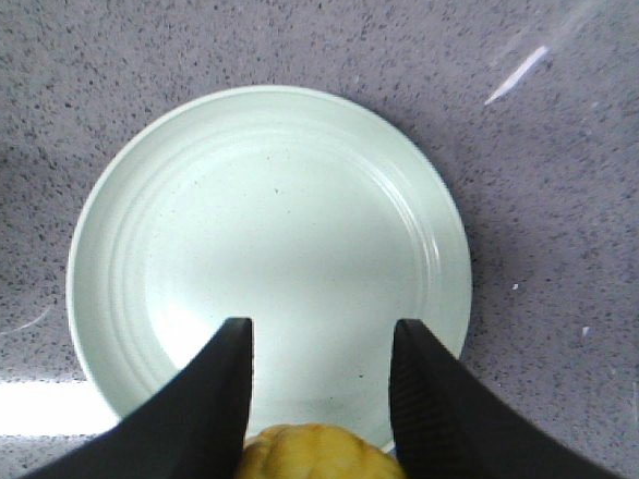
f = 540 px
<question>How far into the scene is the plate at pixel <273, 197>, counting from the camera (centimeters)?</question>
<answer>I'd say 29.3 centimeters.</answer>
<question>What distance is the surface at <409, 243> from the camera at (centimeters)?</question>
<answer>I'd say 29.1 centimeters.</answer>
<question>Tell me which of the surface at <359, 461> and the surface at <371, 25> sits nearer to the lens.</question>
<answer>the surface at <359, 461></answer>
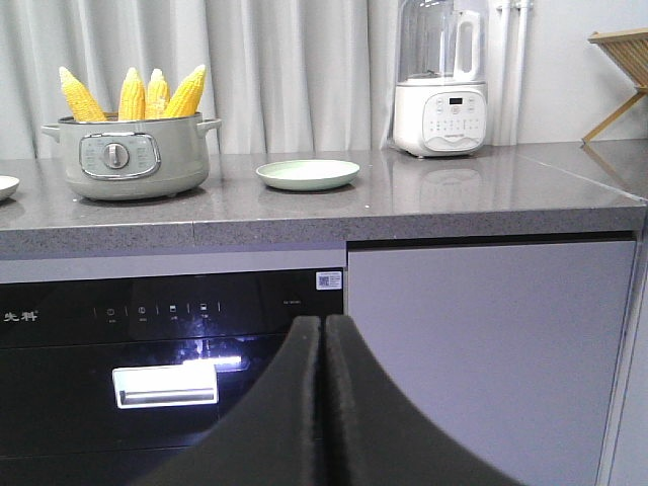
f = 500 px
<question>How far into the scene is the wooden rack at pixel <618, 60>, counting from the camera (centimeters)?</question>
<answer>I'd say 123.5 centimeters.</answer>
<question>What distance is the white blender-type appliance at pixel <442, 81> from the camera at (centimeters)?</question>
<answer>I'd say 113.7 centimeters.</answer>
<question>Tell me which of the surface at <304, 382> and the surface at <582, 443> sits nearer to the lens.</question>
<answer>the surface at <304, 382></answer>
